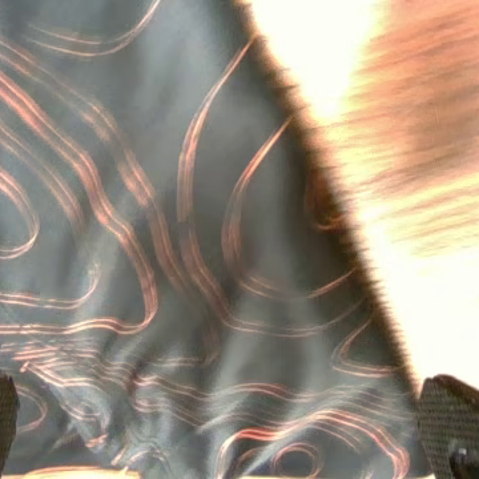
How much do the fingers need to go left or right to get in line with the cloth at <68, 225> in cm? -> 5.7 centimetres left
Along the line the hand is pointing, how far ahead of the fingertips does the cloth at <68, 225> lie in cm? -> 7.8 centimetres
